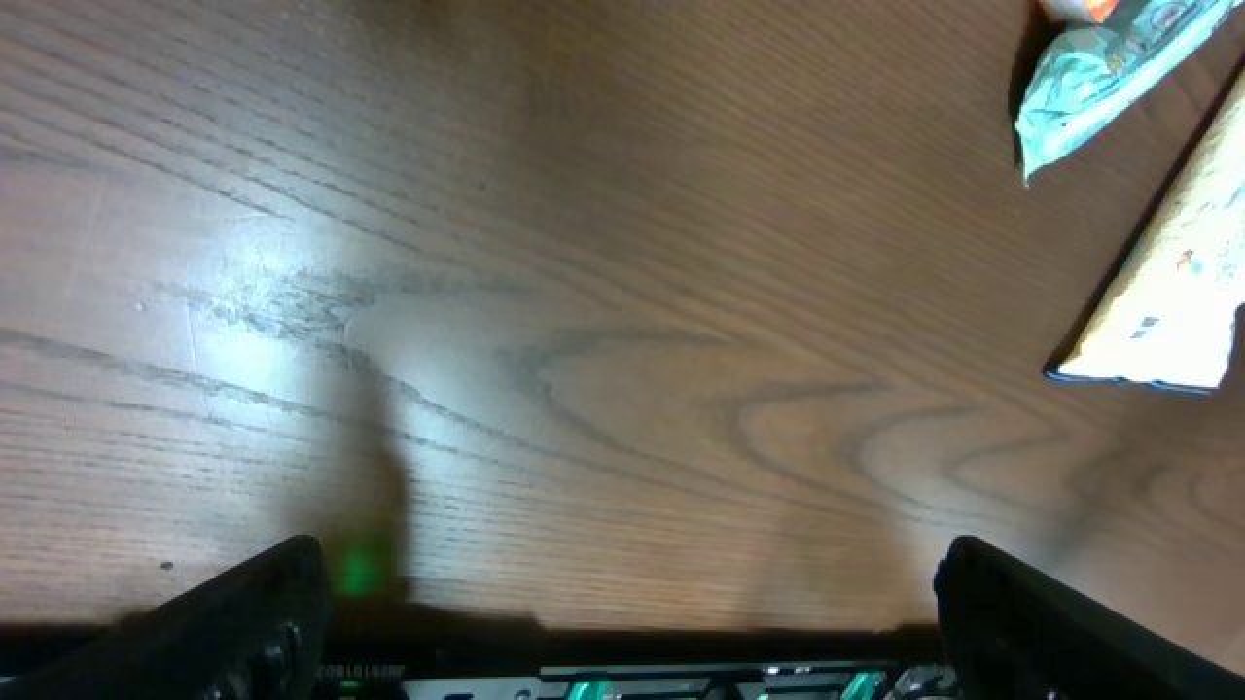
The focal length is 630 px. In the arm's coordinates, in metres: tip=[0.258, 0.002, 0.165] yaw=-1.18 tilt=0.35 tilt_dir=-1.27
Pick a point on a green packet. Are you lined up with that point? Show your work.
Green packet: pixel (1103, 61)
Going straight down, the gripper lands at: (465, 233)
Offset right in the image ≈ 0.274 m
Offset up in the image ≈ 0.060 m
Image right, in the arm's axes = (cos(yaw), sin(yaw)) = (cos(-1.18), sin(-1.18)) = (0.381, -0.925)
Image up, in the arm's axes = (-sin(yaw), cos(yaw)) = (0.925, 0.381)
Move = offset right × image right + offset up × image up = 0.274 × (0.381, -0.925) + 0.060 × (0.925, 0.381) = (0.160, -0.231) m
New position = tip + move = (0.258, 0.002) + (0.160, -0.231) = (0.418, -0.229) m
Distance to move = √(0.160² + (-0.231)²) = 0.281 m
Lined up (within 0.02 m)? 0.281 ≥ 0.02, so no
